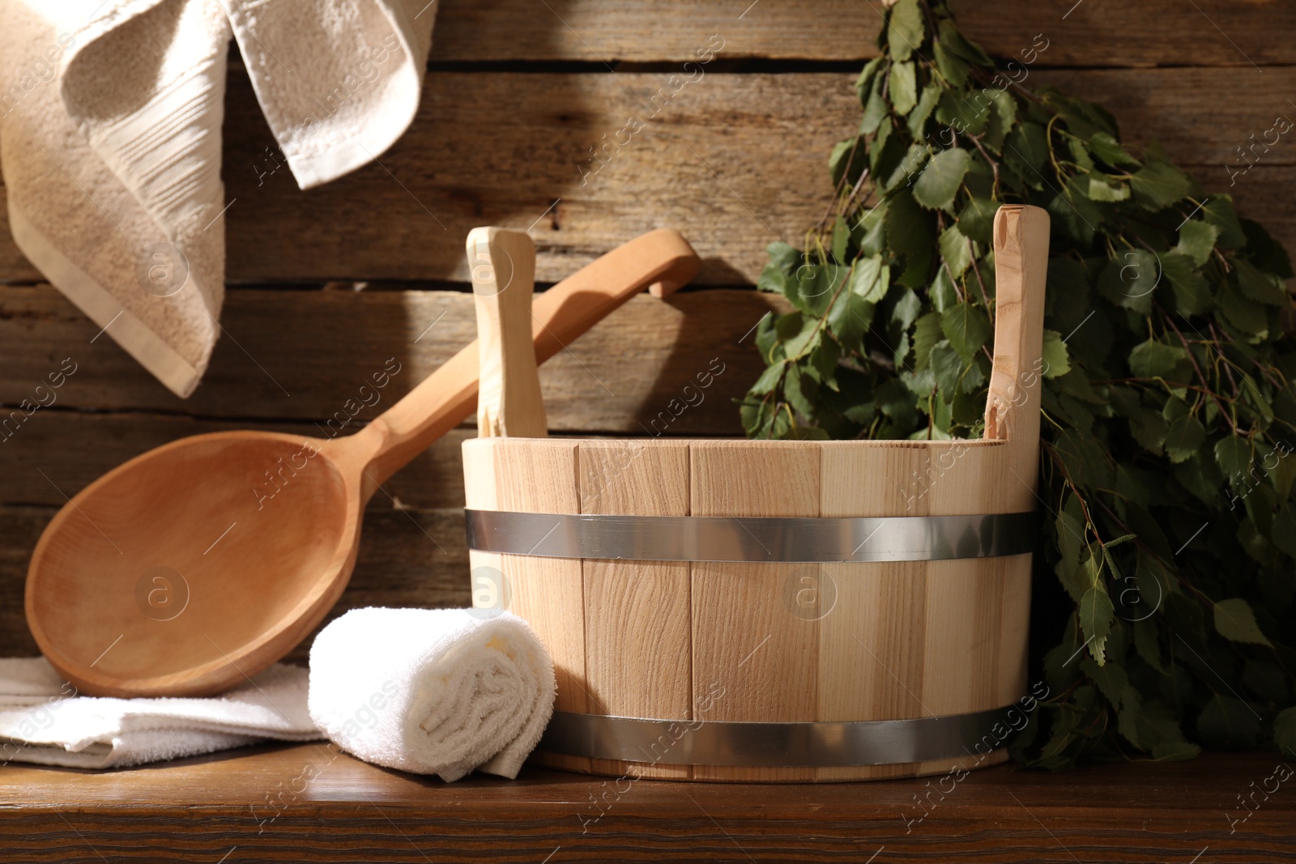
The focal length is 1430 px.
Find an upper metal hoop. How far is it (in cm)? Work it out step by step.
Pixel: (749, 538)
Edges: (470, 534), (1033, 538)
Size in the image = sqrt((1033 - 470)**2 + (538 - 534)**2) = 563 px
Actual size ~ 23.7 cm
Distance from the camera = focal length * actual size / size in the image = 1430 * 23.7 / 563 = 60.2 cm
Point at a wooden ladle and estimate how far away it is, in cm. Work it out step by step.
Pixel: (259, 520)
Edges: (47, 654), (684, 245)
Size in the image = sqrt((684 - 47)**2 + (654 - 245)**2) = 757 px
Actual size ~ 41.2 cm
Distance from the camera = focal length * actual size / size in the image = 1430 * 41.2 / 757 = 77.8 cm
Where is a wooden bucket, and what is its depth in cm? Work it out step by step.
Pixel: (781, 585)
Edges: (479, 605), (1034, 527)
Size in the image = sqrt((1034 - 479)**2 + (605 - 527)**2) = 560 px
Actual size ~ 23.7 cm
Distance from the camera = focal length * actual size / size in the image = 1430 * 23.7 / 560 = 60.5 cm
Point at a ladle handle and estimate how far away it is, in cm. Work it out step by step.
Pixel: (548, 337)
Edges: (362, 456), (684, 239)
Size in the image = sqrt((684 - 362)**2 + (456 - 239)**2) = 388 px
Actual size ~ 21.4 cm
Distance from the camera = focal length * actual size / size in the image = 1430 * 21.4 / 388 = 78.9 cm
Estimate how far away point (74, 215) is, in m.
0.793
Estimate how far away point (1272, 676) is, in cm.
68.3
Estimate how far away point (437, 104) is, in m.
0.860
